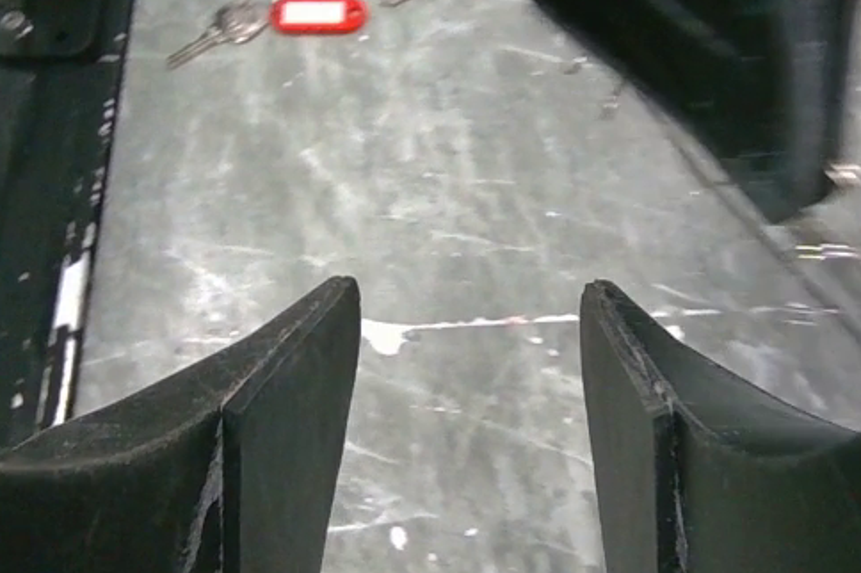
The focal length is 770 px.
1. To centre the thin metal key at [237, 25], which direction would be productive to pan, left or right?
Left
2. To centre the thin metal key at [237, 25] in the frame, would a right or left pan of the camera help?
Left
